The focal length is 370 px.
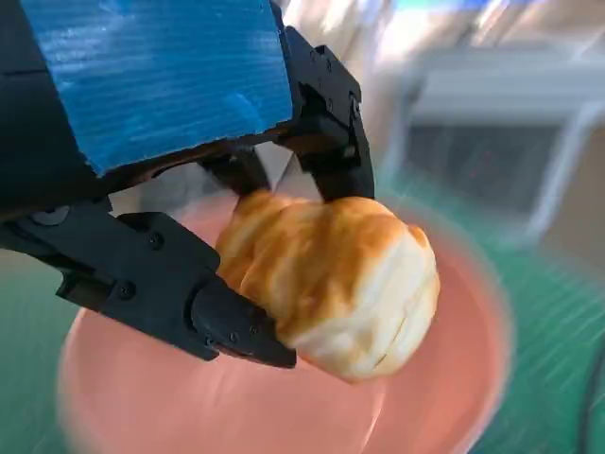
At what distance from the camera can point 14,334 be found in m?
0.286

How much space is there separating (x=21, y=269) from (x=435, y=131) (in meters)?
0.866

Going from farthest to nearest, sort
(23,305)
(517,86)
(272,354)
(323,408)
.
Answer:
(517,86) → (23,305) → (323,408) → (272,354)

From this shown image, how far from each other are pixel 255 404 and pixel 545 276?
0.261 meters

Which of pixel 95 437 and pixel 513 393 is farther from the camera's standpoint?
pixel 513 393

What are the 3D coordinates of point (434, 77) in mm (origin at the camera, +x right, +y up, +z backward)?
(303, 347, -838)

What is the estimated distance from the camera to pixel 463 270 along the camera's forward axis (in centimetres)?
19.1

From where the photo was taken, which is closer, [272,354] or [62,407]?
[272,354]

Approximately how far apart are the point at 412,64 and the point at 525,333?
0.725m

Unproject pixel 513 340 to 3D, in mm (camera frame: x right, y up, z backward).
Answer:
(151, -79, -261)

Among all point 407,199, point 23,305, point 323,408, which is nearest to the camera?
point 323,408

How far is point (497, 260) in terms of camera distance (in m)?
0.333

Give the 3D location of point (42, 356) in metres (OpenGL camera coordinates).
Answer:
(-0.189, -0.092, -0.268)

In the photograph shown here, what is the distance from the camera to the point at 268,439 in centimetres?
20.7

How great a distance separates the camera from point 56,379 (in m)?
0.251

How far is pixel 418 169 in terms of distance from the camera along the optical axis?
98.2 centimetres

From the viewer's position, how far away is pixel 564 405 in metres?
0.221

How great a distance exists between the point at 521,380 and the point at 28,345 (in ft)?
1.143

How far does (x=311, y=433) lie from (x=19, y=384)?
0.201 metres

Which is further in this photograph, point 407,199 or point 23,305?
point 407,199

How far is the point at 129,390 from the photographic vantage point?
0.164 metres

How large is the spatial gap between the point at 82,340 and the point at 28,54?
13.7cm

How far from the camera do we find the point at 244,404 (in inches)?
8.76
